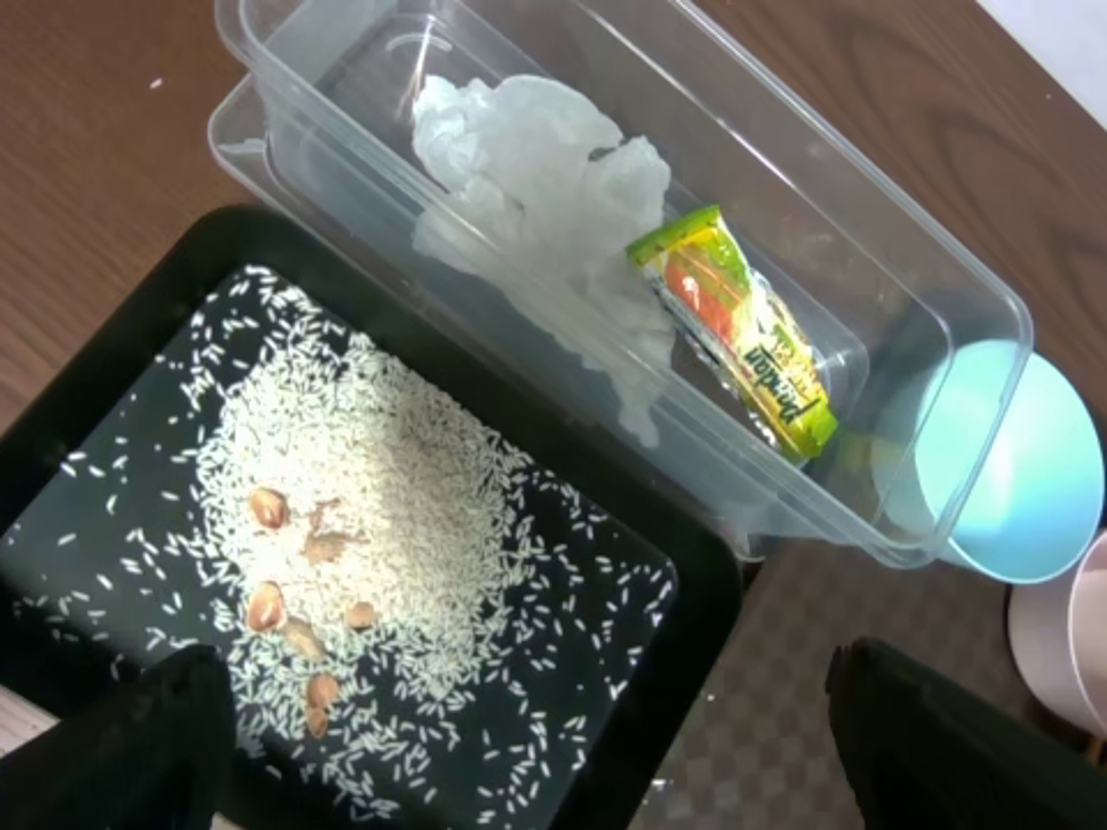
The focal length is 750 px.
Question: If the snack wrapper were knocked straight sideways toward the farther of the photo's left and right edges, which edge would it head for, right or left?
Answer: Left

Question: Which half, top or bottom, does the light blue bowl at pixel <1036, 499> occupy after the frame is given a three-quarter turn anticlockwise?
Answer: Bottom

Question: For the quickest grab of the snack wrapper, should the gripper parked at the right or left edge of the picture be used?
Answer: Right

